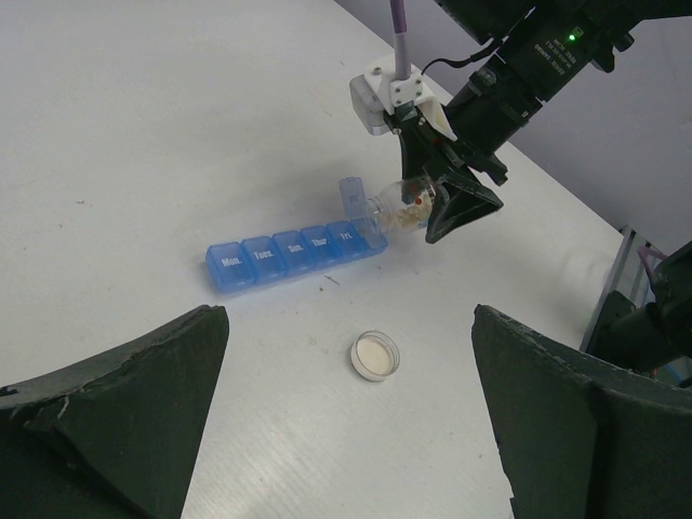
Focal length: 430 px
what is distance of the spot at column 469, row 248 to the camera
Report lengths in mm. 498 millimetres
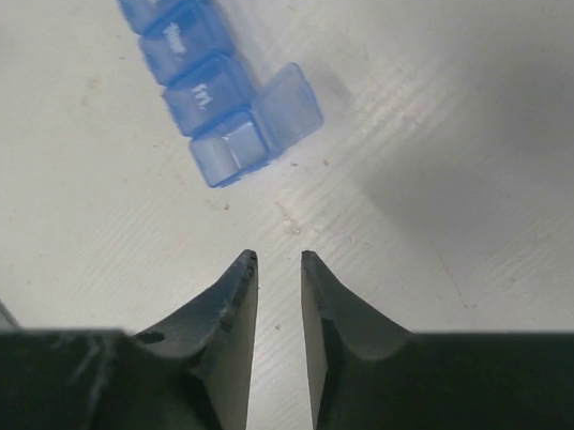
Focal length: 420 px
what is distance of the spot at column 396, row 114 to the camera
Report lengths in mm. 191 millimetres
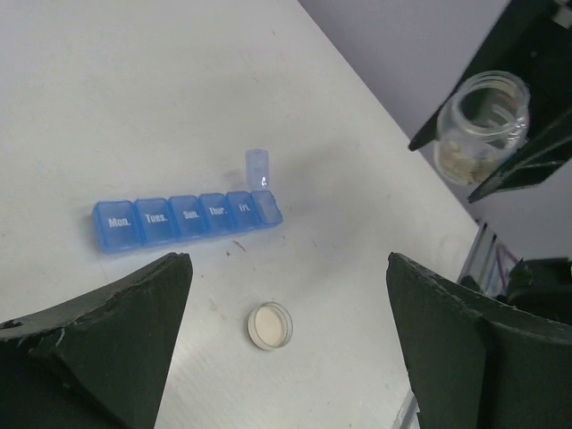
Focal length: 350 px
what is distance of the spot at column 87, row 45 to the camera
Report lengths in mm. 351 millimetres
